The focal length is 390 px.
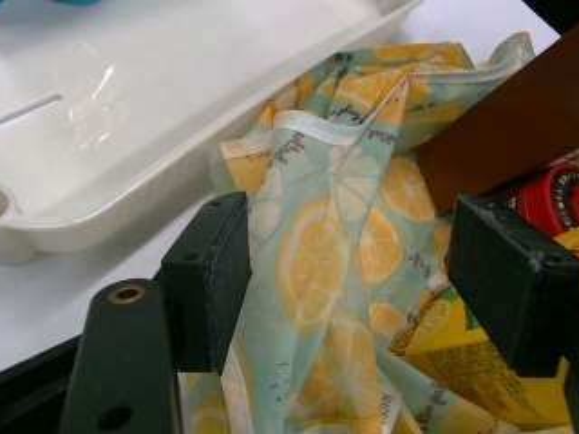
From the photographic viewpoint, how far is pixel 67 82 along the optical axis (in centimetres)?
19.6

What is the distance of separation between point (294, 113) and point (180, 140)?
0.092 metres

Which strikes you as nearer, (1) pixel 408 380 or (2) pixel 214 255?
(2) pixel 214 255

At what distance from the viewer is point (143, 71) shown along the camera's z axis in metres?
0.215

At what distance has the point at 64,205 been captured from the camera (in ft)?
0.560

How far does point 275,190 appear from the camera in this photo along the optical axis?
0.410 ft

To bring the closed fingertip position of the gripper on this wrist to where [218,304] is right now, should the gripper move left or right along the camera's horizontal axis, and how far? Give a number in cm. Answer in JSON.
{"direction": "left", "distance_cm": 3.0}

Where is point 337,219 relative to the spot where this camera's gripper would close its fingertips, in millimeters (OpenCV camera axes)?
(2, -1, 37)

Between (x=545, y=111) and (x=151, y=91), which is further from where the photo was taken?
(x=151, y=91)

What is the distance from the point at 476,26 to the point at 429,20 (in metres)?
0.063

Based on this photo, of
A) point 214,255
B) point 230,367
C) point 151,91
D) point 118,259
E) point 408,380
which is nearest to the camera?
point 214,255

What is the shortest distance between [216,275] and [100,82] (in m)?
0.170

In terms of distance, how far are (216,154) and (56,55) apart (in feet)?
0.351

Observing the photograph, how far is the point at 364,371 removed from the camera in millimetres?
135

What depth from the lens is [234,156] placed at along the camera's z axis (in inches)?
6.12

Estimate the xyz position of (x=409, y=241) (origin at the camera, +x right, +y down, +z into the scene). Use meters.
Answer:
(0.071, 0.014, 0.228)

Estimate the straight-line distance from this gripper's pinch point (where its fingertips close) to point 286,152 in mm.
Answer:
33

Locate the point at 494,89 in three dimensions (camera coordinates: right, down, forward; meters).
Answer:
(0.105, -0.065, 0.194)

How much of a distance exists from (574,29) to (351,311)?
149 millimetres

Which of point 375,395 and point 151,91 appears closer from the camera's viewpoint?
point 375,395

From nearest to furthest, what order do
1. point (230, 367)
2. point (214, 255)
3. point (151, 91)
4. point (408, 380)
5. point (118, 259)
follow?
point (214, 255)
point (230, 367)
point (408, 380)
point (118, 259)
point (151, 91)

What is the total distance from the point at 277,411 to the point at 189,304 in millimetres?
55

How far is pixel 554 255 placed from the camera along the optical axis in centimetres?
6.8

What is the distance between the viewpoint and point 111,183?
18.2 centimetres

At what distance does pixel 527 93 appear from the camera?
0.587 ft

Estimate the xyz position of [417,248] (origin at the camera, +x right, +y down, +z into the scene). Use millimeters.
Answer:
(75, 19, 227)

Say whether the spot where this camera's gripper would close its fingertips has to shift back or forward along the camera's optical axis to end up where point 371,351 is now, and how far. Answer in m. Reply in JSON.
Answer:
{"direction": "forward", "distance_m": 0.030}
